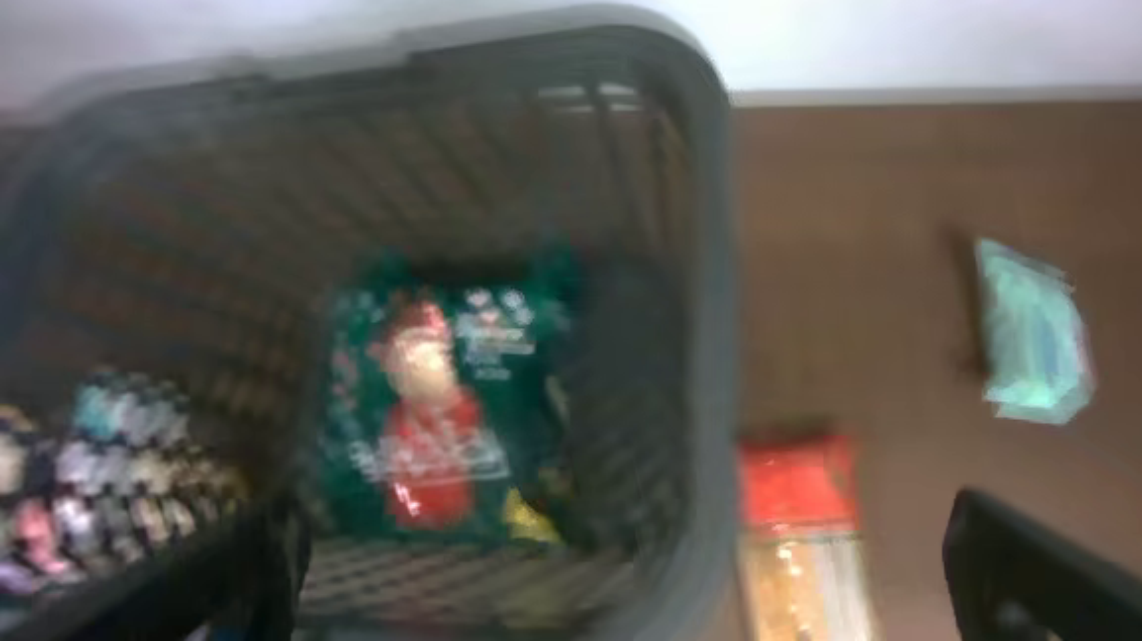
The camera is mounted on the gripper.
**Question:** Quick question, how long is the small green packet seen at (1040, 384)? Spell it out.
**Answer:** One hundred twenty-two millimetres

